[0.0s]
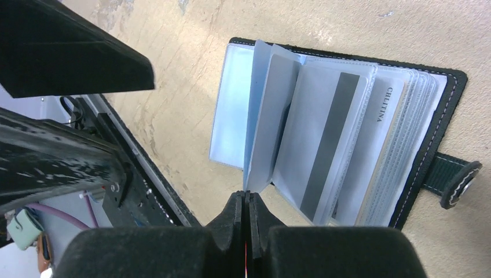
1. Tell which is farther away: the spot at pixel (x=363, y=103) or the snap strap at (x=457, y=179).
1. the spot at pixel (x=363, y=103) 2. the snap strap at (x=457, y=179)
1.
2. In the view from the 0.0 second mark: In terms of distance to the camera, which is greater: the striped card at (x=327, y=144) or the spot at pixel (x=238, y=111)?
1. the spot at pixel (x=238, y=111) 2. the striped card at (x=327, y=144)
1.
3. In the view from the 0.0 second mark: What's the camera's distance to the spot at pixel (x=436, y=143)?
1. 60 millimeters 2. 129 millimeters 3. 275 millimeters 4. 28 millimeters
2.
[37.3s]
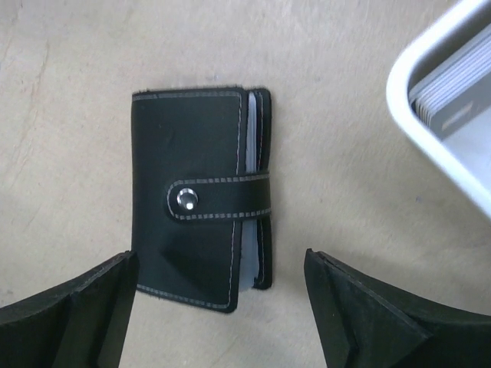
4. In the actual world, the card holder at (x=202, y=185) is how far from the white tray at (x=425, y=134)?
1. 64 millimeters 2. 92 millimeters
2.
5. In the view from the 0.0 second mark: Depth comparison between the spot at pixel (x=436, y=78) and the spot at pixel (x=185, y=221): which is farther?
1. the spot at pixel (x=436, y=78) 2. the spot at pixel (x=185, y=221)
2.
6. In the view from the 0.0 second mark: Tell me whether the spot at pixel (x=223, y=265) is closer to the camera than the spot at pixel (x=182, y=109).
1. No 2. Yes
2.
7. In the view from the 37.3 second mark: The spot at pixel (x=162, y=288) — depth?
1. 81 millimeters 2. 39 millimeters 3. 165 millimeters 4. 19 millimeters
3.
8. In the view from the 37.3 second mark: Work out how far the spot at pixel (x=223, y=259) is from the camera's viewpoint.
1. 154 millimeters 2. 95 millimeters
1.
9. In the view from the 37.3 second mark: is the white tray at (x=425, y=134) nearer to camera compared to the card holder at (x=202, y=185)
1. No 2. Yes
2.
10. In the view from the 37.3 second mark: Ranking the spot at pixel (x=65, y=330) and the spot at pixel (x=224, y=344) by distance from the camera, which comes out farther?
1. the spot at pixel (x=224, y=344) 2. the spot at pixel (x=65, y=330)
1.
